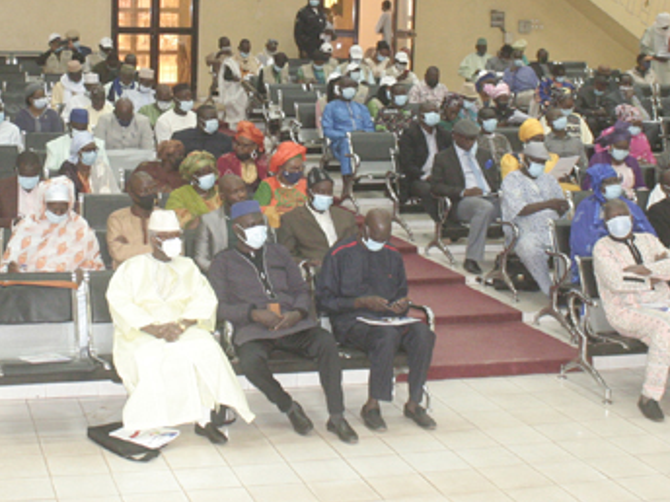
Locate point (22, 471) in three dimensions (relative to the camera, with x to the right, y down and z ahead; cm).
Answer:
(-167, 118, 658)

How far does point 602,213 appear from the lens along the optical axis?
8.34 metres

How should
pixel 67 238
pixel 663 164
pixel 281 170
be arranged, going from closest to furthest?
1. pixel 67 238
2. pixel 281 170
3. pixel 663 164

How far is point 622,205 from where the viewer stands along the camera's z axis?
27.0 ft

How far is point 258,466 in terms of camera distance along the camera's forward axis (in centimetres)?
687

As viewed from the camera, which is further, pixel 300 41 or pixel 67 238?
pixel 300 41

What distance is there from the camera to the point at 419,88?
15.6 m

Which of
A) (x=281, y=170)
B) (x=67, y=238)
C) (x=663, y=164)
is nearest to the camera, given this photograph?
(x=67, y=238)

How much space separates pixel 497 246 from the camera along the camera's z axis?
11506 mm

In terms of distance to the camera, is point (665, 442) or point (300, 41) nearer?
point (665, 442)

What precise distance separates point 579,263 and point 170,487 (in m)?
3.42

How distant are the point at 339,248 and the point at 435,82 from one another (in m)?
7.98

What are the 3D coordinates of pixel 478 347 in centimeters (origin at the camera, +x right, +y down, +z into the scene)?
(103, 70, 911)

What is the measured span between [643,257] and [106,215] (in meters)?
3.91

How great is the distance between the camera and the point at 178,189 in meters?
9.41

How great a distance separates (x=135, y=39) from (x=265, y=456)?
15141mm

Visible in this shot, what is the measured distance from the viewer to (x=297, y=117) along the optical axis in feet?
48.0

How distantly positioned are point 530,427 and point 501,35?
51.7ft

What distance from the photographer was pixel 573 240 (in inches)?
357

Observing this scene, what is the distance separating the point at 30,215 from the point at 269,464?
2.63 metres

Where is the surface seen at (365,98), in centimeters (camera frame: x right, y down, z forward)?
(33, -170, 1378)

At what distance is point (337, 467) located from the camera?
6884 mm
